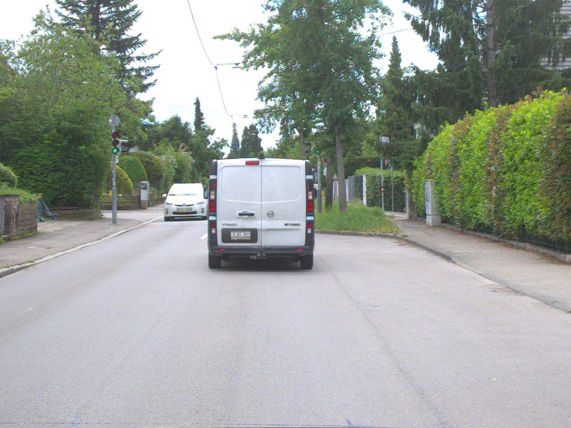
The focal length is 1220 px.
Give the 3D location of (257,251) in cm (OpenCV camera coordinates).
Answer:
(-47, 61, 2017)

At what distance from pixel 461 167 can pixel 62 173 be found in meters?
19.2

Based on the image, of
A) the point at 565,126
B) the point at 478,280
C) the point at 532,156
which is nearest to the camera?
the point at 478,280

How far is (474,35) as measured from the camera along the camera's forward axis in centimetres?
4171

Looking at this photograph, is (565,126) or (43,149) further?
(43,149)

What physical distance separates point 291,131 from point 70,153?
731 inches

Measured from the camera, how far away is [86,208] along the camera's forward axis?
46723mm

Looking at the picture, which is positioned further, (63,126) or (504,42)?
(63,126)

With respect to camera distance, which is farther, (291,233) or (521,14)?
(521,14)

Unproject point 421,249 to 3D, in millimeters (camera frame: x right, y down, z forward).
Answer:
(3150, 826, 28285)

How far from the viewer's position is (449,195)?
36.3 m

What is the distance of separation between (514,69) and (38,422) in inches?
1384

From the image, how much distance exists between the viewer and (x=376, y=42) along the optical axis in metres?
37.6

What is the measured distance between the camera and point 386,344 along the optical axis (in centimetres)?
1207

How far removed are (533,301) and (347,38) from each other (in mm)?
21298

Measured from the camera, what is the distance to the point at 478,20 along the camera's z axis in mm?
45798

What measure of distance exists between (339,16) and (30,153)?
1473 cm

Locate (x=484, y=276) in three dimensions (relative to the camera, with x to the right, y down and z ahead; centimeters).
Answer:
(338, 106, 2075)

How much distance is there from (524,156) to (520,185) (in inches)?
26.1

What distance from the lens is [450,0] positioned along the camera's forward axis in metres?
42.2

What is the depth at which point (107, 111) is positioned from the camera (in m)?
46.9

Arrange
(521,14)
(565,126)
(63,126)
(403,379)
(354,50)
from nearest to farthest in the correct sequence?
(403,379) < (565,126) < (354,50) < (521,14) < (63,126)

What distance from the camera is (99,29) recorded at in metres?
75.6
